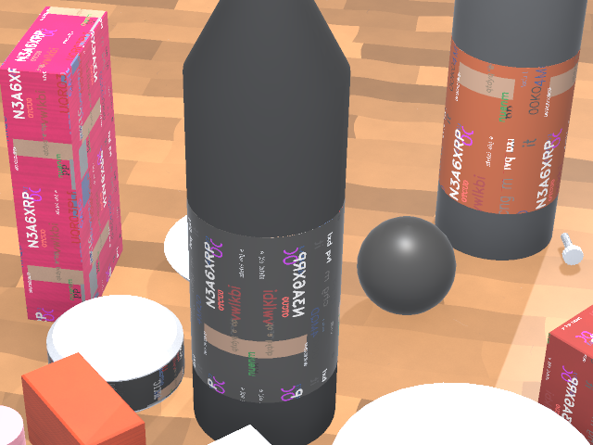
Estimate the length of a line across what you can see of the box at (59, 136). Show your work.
Actual size ≈ 19.7 cm
Endpoints: (51, 6), (71, 308)
Size in pixels = √((71 - 51)² + (308 - 6)²) = 303 px
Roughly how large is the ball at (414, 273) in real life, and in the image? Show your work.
Actual size ≈ 6.6 cm
Endpoints: (371, 230), (441, 300)
Size in pixels = √((441 - 371)² + (300 - 230)²) = 99 px
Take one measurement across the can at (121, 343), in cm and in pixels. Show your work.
Actual size ≈ 8.5 cm
Endpoints: (65, 312), (182, 377)
Size in pixels = √((182 - 65)² + (377 - 312)²) = 134 px
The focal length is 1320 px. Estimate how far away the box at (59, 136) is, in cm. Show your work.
Distance from the camera = focal length · actual size / size in pixels = 1320 · 19.7 / 303 = 85.8 cm
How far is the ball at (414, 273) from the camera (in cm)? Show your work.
Distance from the camera = focal length · actual size / size in pixels = 1320 · 6.6 / 99 = 88.0 cm
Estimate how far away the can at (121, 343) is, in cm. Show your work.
Distance from the camera = focal length · actual size / size in pixels = 1320 · 8.5 / 134 = 83.7 cm
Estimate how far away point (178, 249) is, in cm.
93.5
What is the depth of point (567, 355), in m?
0.773
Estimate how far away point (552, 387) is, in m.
0.793
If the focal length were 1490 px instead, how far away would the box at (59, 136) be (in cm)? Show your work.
Distance from the camera = focal length · actual size / size in pixels = 1490 · 19.7 / 303 = 96.9 cm
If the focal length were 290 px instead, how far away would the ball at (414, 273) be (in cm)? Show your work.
Distance from the camera = focal length · actual size / size in pixels = 290 · 6.6 / 99 = 19.3 cm
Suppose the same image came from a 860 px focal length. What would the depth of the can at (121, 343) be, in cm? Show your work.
Distance from the camera = focal length · actual size / size in pixels = 860 · 8.5 / 134 = 54.6 cm
